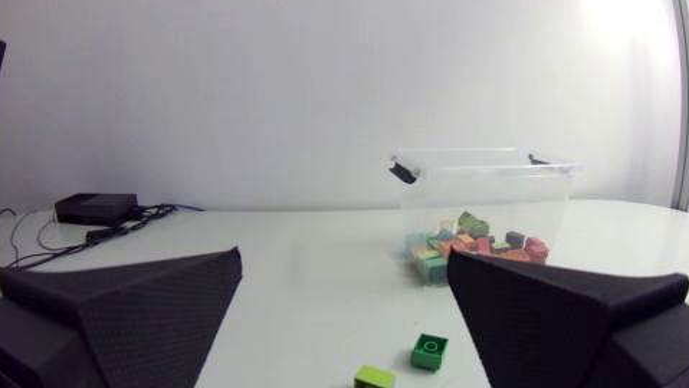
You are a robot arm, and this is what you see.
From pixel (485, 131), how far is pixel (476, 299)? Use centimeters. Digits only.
79.9
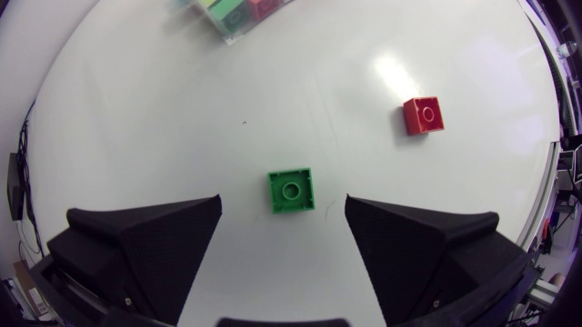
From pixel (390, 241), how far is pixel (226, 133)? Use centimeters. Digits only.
15.1
